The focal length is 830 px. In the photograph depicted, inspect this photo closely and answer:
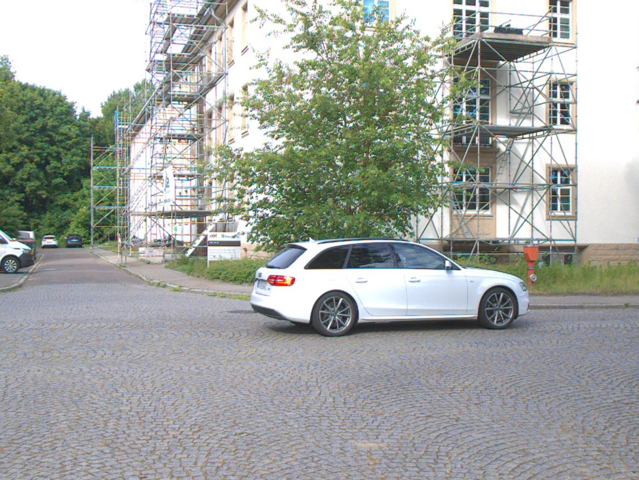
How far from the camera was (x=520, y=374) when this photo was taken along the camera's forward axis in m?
8.98

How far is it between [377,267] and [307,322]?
54.7 inches

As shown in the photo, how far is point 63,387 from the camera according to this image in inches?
321

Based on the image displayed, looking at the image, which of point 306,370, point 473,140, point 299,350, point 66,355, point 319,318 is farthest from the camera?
point 473,140

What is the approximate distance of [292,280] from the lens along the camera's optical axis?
1230 cm

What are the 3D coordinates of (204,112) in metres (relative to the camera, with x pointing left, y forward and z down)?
(6.53, 46.96, -6.86)

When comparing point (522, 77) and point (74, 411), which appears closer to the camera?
point (74, 411)

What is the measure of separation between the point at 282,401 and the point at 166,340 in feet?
15.1

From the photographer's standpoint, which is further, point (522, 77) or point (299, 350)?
point (522, 77)

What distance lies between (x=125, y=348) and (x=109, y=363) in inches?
51.4

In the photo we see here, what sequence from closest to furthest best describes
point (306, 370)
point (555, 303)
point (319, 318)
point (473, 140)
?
point (306, 370) → point (319, 318) → point (555, 303) → point (473, 140)

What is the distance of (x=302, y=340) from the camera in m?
12.0

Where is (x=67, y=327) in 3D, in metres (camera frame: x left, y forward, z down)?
(3.99, 13.17, 1.32)

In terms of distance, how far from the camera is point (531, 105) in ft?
114

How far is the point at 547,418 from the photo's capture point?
7111mm

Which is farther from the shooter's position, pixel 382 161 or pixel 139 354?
pixel 382 161

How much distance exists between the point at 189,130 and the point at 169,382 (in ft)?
128

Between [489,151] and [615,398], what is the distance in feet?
88.4

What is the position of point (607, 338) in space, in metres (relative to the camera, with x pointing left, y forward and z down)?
(-4.23, 12.15, 1.38)

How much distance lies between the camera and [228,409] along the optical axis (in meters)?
7.33

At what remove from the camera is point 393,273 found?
41.9 ft

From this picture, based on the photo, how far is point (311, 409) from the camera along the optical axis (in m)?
7.43

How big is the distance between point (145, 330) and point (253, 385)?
192 inches
